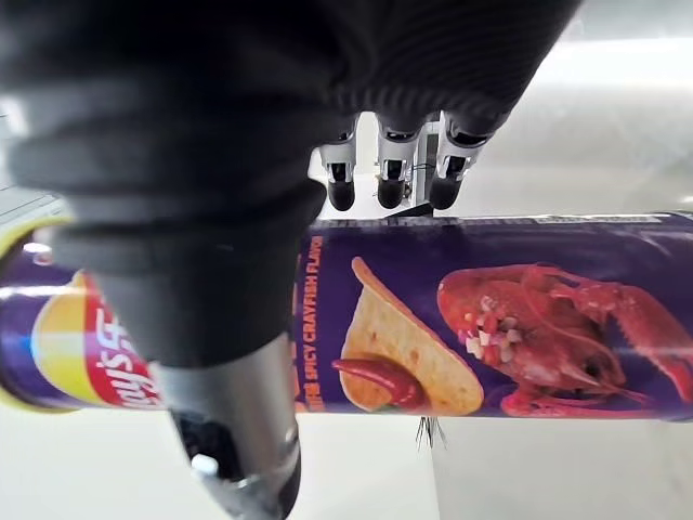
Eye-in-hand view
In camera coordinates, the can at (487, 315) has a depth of 8 centimeters.
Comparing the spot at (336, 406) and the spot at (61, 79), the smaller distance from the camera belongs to the spot at (61, 79).
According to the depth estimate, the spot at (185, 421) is 6 centimeters from the camera.
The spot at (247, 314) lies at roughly 6 centimeters from the camera.
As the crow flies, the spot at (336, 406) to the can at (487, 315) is 5 centimeters.
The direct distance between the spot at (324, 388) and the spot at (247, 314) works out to 4 centimeters.
